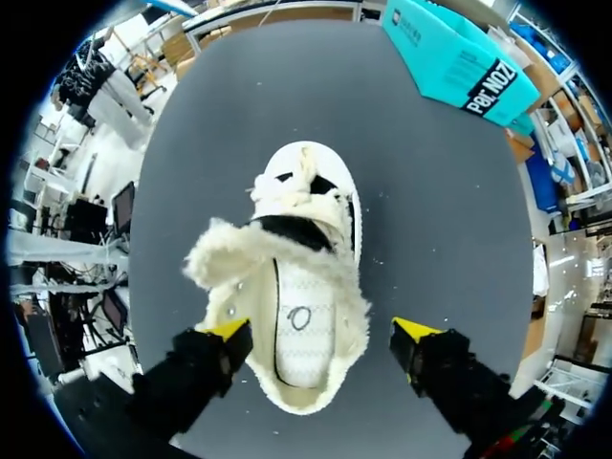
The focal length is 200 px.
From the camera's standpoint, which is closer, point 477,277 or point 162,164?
point 477,277

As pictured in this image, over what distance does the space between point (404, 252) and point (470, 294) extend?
0.115 m

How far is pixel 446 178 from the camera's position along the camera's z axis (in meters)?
0.213

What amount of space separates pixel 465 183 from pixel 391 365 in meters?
0.253

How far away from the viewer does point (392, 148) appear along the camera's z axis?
21.7 cm

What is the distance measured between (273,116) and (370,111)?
13.2cm

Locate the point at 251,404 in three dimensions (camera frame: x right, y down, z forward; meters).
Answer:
(-0.087, 0.205, 0.184)

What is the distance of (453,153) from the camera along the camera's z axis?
0.715 feet

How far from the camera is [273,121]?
0.224 metres

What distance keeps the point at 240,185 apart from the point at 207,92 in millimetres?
231

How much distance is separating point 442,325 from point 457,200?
0.158 meters

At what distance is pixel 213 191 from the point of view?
21.4 centimetres

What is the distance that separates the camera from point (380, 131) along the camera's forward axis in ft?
0.723

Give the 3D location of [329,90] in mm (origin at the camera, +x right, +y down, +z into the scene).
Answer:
(15, -226, 230)

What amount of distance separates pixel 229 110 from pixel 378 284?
0.314 m

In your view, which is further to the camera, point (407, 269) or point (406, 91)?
point (406, 91)

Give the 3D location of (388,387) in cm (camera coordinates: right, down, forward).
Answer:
(8.4, 17.3, 18.6)

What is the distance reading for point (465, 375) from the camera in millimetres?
43

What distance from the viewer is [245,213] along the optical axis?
0.688 feet

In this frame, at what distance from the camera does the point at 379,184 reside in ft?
0.695
